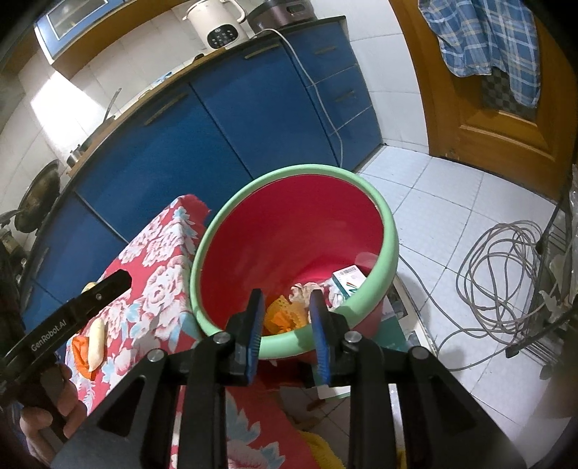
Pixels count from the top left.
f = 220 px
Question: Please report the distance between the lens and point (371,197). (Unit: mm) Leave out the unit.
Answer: 226

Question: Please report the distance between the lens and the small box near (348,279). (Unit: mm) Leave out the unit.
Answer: 382

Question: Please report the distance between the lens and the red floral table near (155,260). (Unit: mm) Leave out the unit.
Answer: 310

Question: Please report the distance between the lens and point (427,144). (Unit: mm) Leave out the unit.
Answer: 902

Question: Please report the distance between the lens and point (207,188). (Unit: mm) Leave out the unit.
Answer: 679

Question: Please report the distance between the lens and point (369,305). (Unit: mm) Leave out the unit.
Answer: 151

